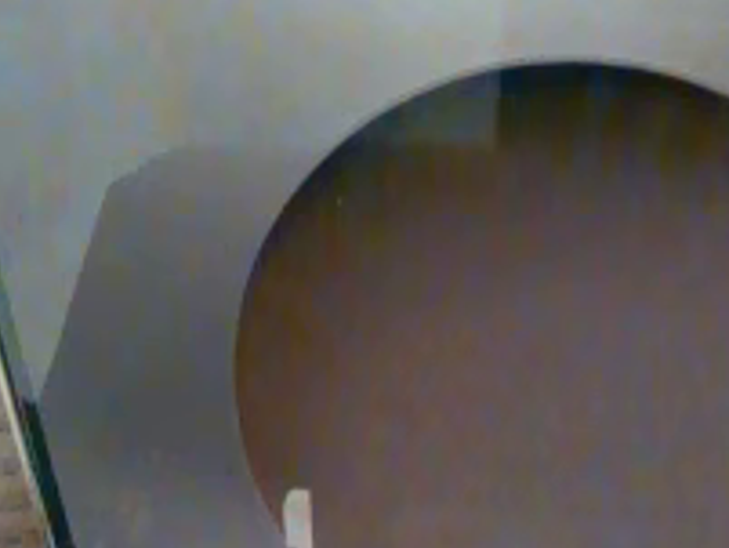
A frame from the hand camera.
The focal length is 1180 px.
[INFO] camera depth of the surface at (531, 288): 7.6 centimeters
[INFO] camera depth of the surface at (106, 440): 8.6 centimeters
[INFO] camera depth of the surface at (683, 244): 7.3 centimeters
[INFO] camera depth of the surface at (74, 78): 7.8 centimeters
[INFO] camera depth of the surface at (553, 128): 7.2 centimeters
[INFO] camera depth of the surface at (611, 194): 7.3 centimeters
